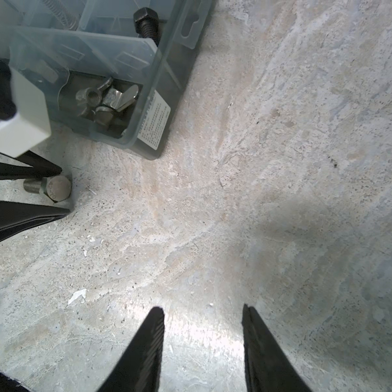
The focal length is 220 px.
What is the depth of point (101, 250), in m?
0.20
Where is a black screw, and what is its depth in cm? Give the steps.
Position in the image: (147, 20)
Edges: (135, 26), (159, 25)
Size in pixels = sqrt((159 - 135)**2 + (26 - 25)**2) = 24 px
True size ~ 2.2 cm
Depth = focal length * true size / size in pixels = 220 * 2.2 / 24 = 20.2 cm
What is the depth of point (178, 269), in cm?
17.0
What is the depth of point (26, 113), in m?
0.10
